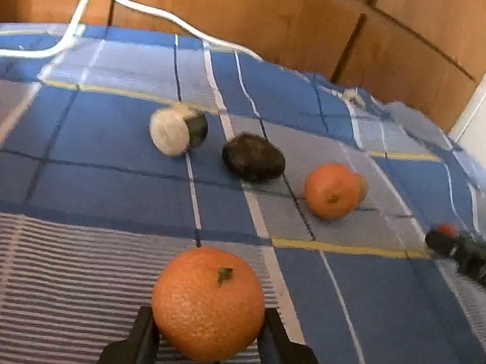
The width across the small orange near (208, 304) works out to 3.8 cm.
